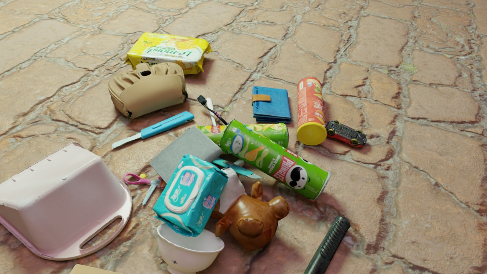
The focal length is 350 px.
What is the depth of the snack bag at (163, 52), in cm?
109.7
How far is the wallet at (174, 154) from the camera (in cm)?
74.1
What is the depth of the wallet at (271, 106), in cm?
95.9
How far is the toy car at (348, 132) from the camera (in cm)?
87.8
